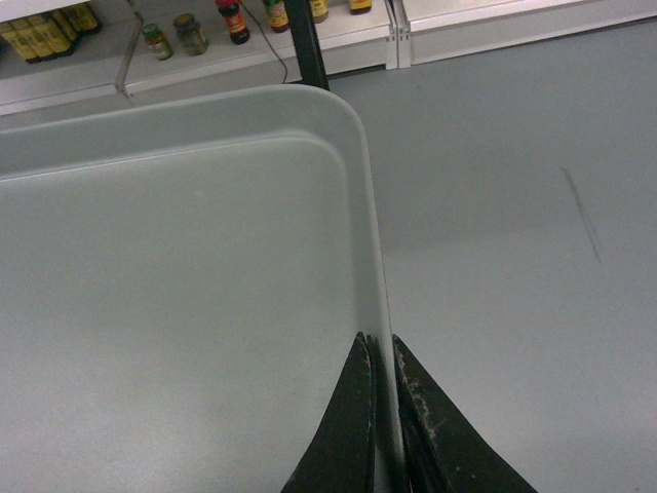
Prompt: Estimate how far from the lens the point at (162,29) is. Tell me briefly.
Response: Roughly 1503mm.

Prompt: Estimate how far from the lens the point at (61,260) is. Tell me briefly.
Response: Roughly 136mm.

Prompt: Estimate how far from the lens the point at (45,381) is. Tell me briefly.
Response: Roughly 112mm.

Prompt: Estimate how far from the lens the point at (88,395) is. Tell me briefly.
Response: Roughly 108mm.

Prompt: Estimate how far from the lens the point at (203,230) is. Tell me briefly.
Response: Roughly 136mm.

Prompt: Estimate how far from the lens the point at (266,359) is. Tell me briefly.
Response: Roughly 109mm.

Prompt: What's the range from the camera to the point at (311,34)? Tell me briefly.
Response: I'd estimate 815mm.

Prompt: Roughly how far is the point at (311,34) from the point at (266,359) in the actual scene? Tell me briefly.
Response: Close to 847mm.

